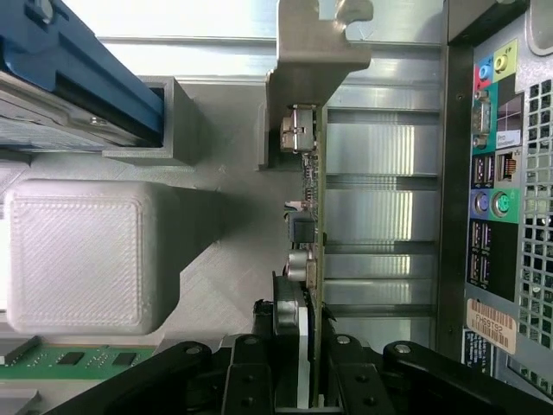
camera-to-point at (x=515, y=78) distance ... 6.1 in
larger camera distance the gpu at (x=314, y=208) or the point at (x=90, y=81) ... The gpu at (x=314, y=208)
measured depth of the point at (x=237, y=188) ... 7.8 in
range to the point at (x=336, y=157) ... 8.0 in
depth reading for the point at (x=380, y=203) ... 8.1 in
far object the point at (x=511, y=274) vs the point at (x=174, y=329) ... The point at (x=174, y=329)
